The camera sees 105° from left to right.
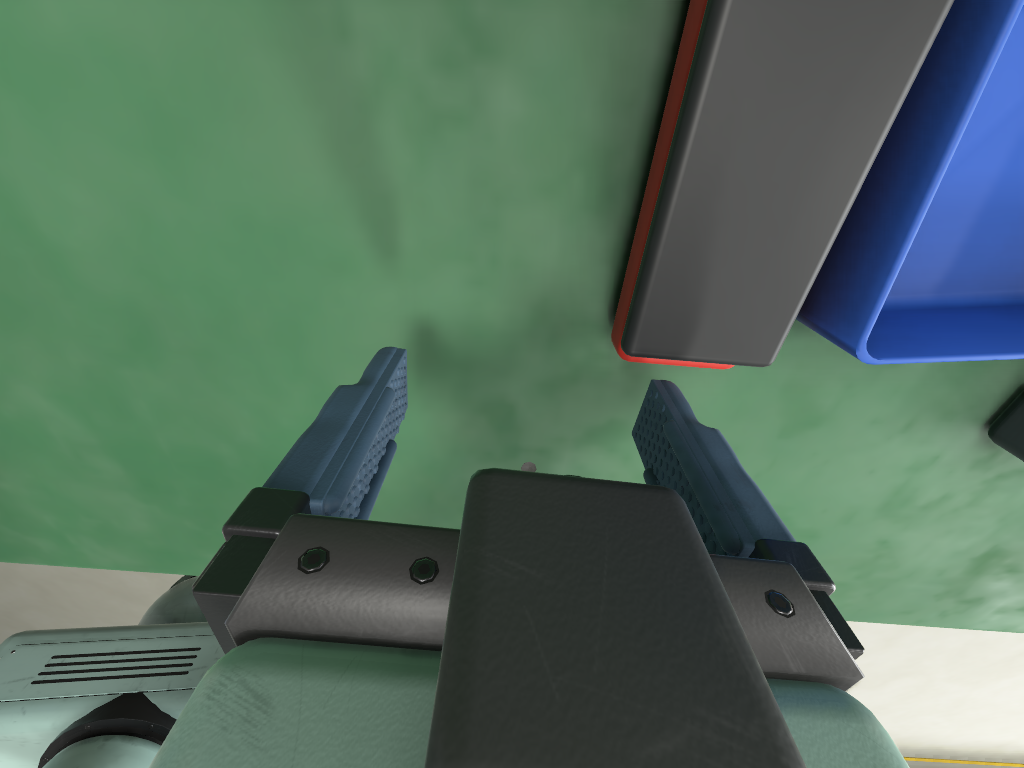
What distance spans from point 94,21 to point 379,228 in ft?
0.36

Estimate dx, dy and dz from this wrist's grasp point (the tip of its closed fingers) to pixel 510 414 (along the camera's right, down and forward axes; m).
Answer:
(-0.006, 0.013, 0.061)

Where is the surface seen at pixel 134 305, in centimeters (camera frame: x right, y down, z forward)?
(-18.2, -3.8, 18.8)

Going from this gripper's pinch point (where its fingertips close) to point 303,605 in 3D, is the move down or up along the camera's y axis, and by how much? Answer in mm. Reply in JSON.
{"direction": "down", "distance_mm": 29}

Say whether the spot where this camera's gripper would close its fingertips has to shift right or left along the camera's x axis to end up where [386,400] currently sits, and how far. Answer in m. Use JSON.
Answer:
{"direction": "left", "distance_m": 0.044}

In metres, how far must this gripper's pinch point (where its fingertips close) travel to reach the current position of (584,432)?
0.08

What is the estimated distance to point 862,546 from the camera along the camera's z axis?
0.27 metres

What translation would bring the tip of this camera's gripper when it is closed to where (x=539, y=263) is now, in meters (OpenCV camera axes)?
(0.007, -0.058, 0.016)

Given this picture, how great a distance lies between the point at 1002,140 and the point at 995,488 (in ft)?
0.72

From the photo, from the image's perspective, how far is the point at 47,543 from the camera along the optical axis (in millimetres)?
288

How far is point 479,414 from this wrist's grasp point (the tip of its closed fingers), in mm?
67

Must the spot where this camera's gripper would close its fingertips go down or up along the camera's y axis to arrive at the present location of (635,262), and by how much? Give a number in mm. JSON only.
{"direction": "up", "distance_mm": 53}

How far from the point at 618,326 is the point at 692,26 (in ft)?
0.33

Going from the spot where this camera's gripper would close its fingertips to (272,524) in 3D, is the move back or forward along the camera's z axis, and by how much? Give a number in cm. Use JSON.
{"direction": "back", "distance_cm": 8.2}

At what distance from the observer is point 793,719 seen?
0.05 metres

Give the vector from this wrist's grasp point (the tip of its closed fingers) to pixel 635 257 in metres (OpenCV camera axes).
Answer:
(0.045, -0.055, 0.001)

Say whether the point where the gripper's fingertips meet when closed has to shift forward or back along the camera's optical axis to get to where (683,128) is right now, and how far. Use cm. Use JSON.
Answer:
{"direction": "back", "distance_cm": 5.0}

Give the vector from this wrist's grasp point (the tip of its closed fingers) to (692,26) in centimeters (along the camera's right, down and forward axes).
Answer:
(5.0, -11.5, -3.7)

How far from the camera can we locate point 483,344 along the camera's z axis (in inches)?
7.72

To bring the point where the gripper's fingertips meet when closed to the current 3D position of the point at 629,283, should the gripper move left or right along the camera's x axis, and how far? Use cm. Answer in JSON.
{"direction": "right", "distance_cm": 4.4}
